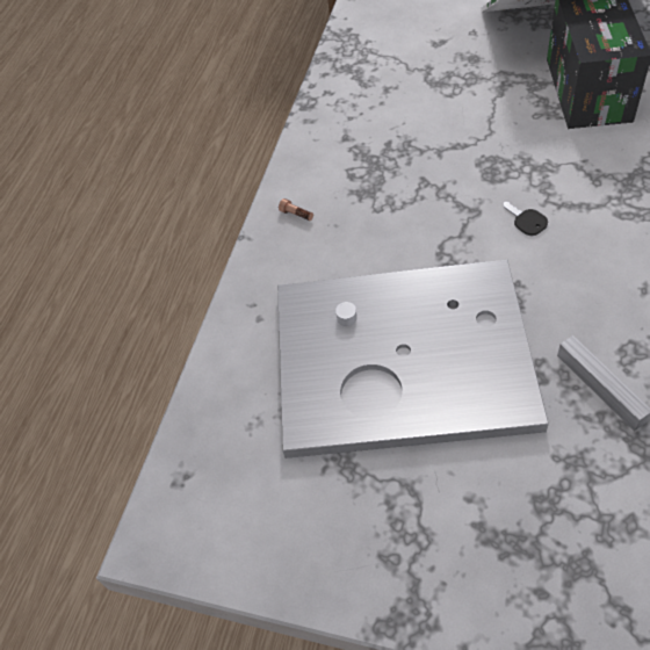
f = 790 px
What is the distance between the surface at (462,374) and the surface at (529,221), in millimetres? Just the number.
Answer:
168
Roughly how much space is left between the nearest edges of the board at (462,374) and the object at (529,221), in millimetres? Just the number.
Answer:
40
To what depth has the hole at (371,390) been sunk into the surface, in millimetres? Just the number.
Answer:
8
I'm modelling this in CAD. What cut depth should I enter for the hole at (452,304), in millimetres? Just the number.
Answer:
8
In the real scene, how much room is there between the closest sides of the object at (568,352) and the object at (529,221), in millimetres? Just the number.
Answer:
112
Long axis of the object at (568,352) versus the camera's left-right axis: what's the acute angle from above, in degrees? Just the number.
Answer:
57
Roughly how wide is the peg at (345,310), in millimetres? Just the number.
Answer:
16
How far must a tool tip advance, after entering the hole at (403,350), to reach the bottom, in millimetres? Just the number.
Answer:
5
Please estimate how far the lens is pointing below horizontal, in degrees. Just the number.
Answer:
55
